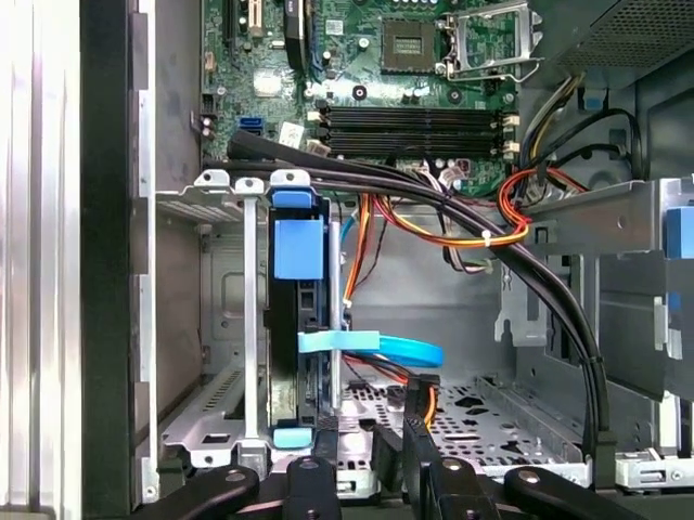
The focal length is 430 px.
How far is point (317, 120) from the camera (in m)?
0.313
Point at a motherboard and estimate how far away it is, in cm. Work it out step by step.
Pixel: (336, 78)
Endpoints: (203, 98), (515, 98)
Size in pixels = 515 - 203 = 312 px
Real size ~ 24.1 cm
Distance = focal length * real size / size in pixels = 430 * 24.1 / 312 = 33.2 cm
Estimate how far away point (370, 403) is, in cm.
30.4
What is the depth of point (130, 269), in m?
0.171
